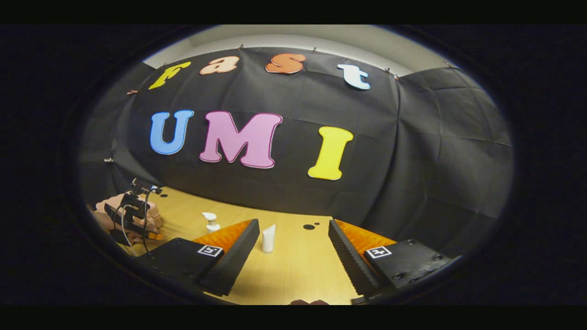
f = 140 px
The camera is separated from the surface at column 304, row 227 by 608 mm.
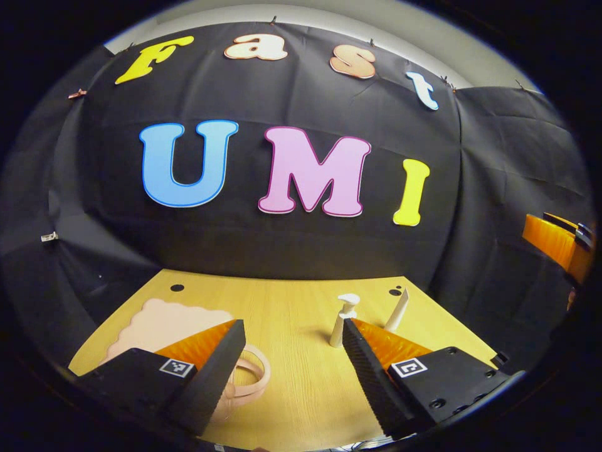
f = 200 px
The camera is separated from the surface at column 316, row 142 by 581 mm.
